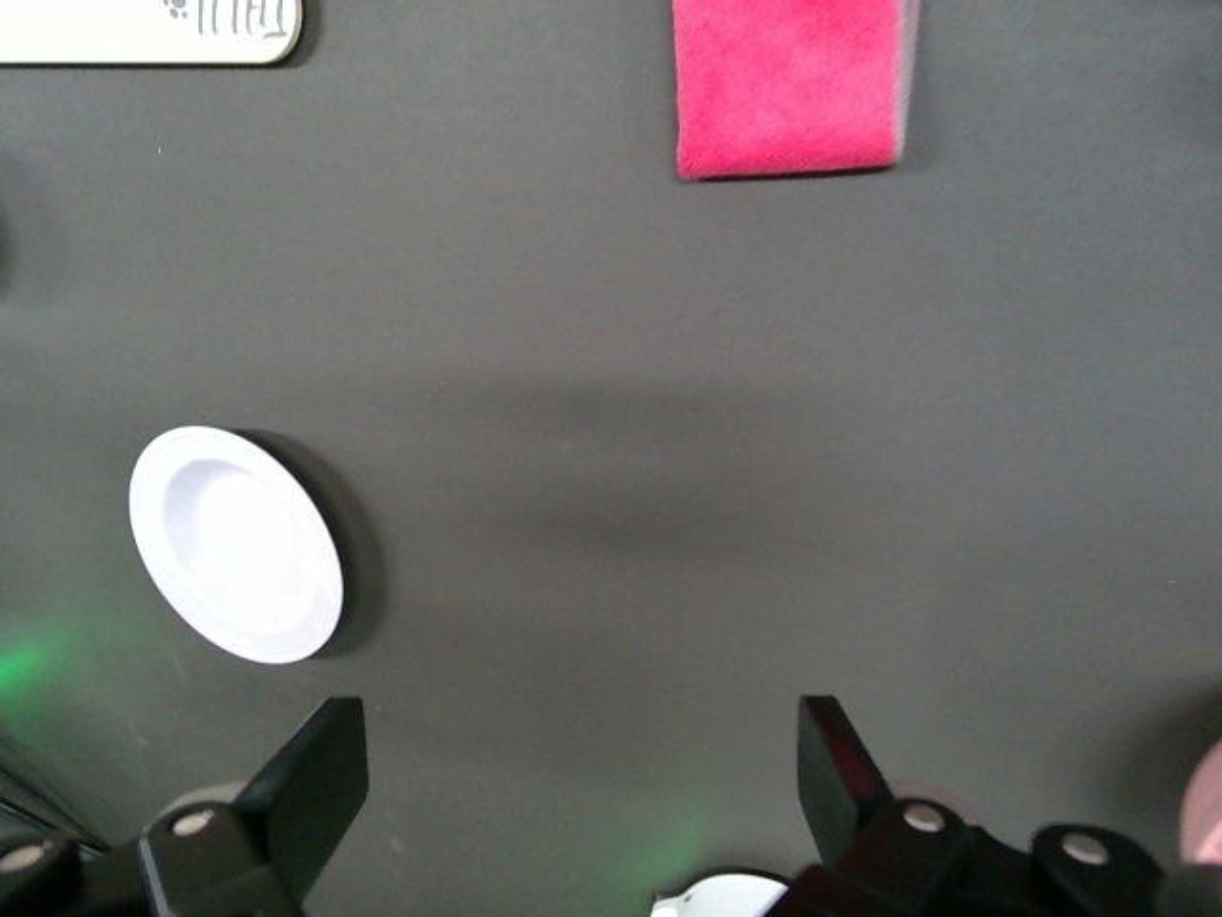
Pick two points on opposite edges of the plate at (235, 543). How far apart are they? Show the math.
Actual size ≈ 22.0 cm
Opposite edges: (159, 438), (312, 652)
Size in pixels = √((312 − 159)² + (652 − 438)²) = 263 px
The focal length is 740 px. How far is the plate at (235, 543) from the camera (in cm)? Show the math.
Depth = focal length × actual size ÷ size in pixels = 740 × 22.0 ÷ 263 = 61.9 cm
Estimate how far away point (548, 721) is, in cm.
61.2
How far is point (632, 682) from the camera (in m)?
0.571
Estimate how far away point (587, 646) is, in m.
0.573
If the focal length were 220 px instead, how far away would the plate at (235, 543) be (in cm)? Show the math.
Depth = focal length × actual size ÷ size in pixels = 220 × 22.0 ÷ 263 = 18.4 cm
